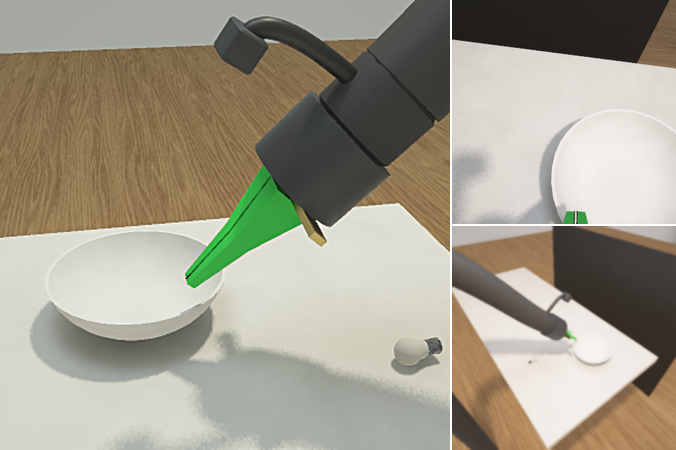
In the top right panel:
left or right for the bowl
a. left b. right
b. right
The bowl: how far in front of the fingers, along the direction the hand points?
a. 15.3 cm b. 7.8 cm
b. 7.8 cm
